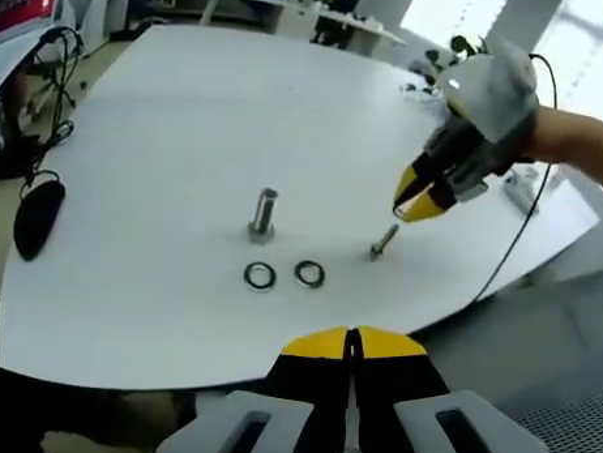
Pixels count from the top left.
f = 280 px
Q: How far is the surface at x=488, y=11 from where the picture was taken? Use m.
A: about 2.045 metres
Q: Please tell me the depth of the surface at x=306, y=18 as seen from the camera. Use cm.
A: about 240.1 centimetres
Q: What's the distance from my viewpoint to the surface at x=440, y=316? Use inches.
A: about 12.3 inches
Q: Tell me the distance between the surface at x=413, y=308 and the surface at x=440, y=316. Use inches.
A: about 1.7 inches
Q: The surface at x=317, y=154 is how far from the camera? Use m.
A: about 0.469 metres
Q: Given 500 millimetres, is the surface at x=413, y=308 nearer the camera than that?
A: yes
